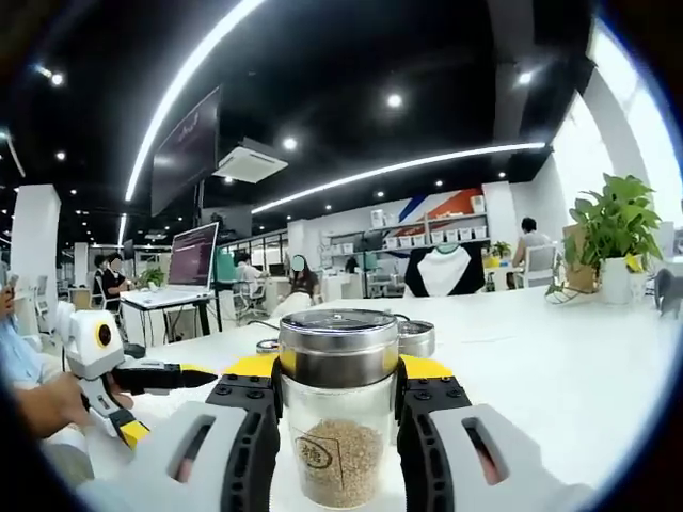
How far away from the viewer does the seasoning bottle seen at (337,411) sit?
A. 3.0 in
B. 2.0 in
A. 3.0 in
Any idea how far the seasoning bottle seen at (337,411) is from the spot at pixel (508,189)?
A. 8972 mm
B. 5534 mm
B. 5534 mm
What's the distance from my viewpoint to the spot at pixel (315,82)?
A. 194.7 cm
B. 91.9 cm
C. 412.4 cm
A. 194.7 cm
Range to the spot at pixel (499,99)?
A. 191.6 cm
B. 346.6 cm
A. 191.6 cm
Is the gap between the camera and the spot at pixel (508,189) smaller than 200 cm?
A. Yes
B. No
B. No
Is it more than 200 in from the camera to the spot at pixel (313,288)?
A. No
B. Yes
A. No
